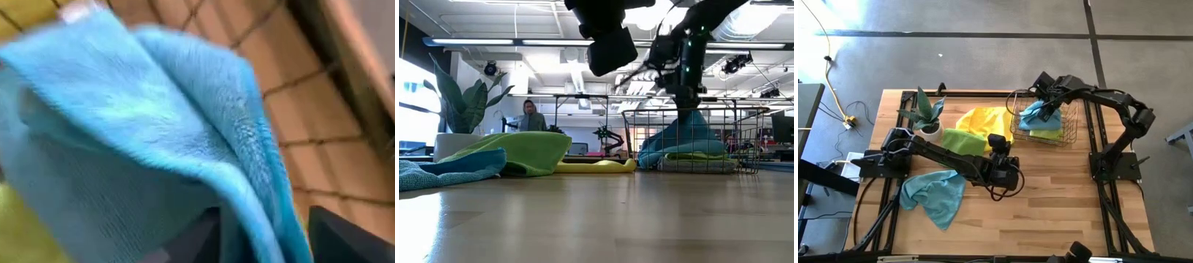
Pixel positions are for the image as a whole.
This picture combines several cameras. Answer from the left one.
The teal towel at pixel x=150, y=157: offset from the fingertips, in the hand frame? Left 4.0 cm, up 2.2 cm, forward 0.5 cm
